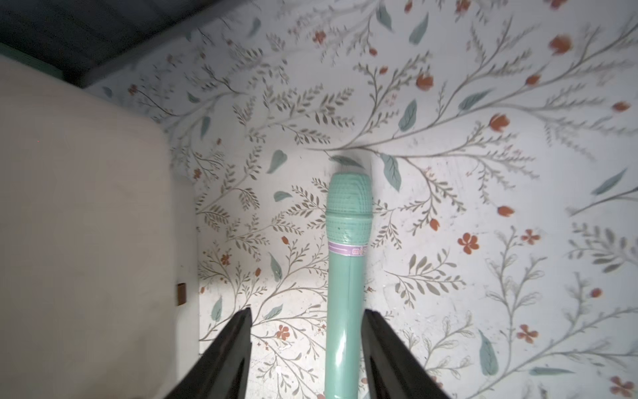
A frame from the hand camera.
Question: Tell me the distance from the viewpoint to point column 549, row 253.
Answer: The depth is 19 centimetres.

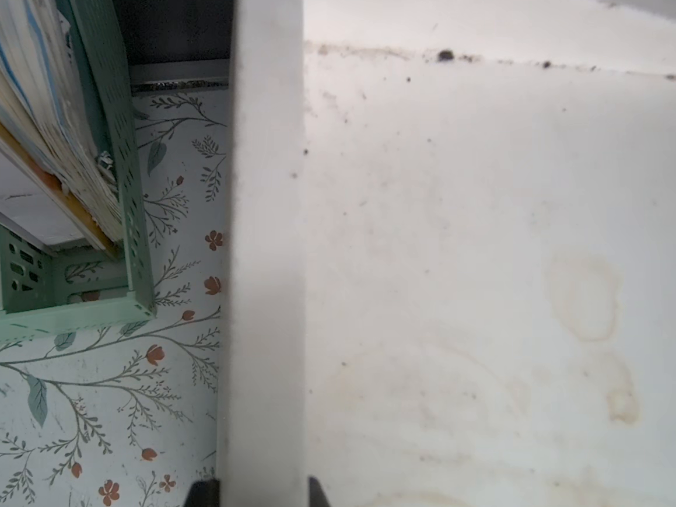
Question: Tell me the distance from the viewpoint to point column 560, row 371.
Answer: The depth is 13 centimetres.

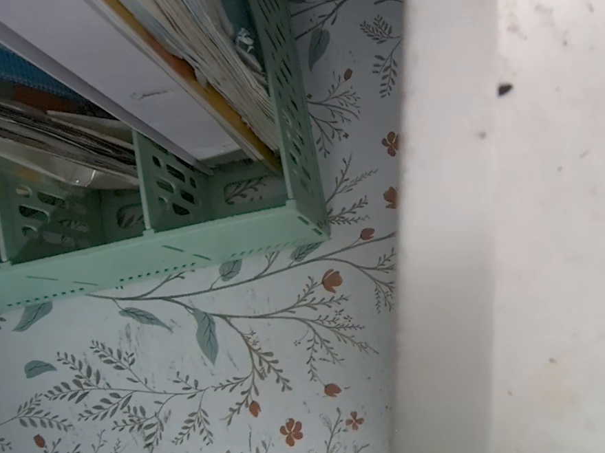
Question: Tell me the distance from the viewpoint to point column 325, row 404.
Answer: The depth is 33 centimetres.

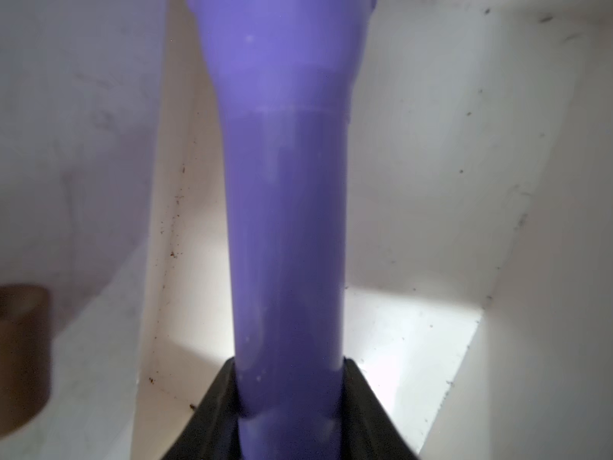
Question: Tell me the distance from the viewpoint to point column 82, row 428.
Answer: The depth is 6 centimetres.

